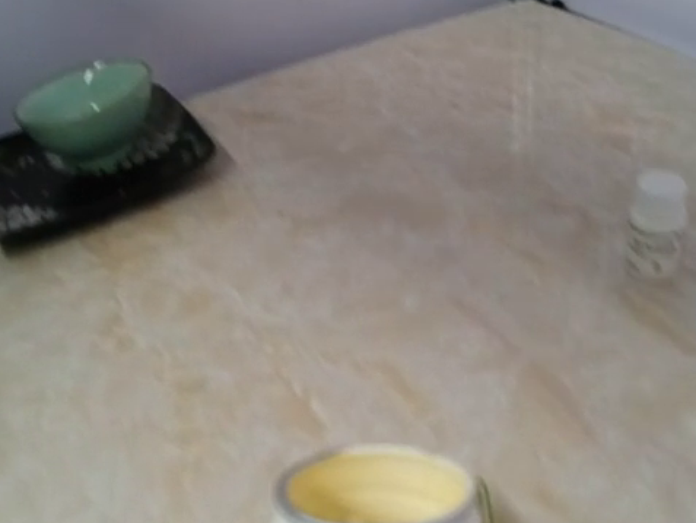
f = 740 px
Prompt: How far is the surface at (134, 79) from the surface at (64, 53)?
Response: 13.6 cm

Prompt: camera to the surface at (426, 32) longer than camera to the surface at (134, 79)?
Response: yes

Prompt: Depth estimate for the surface at (366, 89), please.
Response: 69.0 cm

Prompt: Please compare the surface at (64, 53) and the surface at (117, 195) and say which is nearer to the camera.
Response: the surface at (117, 195)

Prompt: From the camera, how far is the surface at (582, 151)?
Response: 55.2 cm

Prompt: From where this photo was taken, how far away is the surface at (428, 0)?
Response: 87.0 cm

Prompt: What's the as-the-crow-flies distance from the surface at (582, 151) to the surface at (117, 195)?
Response: 35.8 cm

Prompt: how far between the surface at (426, 32) and the surface at (428, 0)
Response: 8.9 cm

